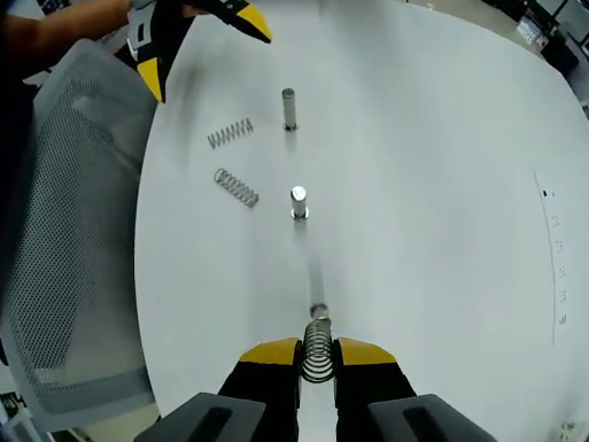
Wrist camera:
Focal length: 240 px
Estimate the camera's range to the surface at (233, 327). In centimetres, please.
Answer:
20.9 cm
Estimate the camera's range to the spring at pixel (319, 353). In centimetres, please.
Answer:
10.2 cm
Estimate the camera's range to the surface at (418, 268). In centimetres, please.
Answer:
21.4 cm
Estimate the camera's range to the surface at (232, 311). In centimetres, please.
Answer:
21.3 cm
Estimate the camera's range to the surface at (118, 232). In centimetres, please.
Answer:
24.4 cm
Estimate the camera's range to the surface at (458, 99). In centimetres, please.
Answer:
26.6 cm
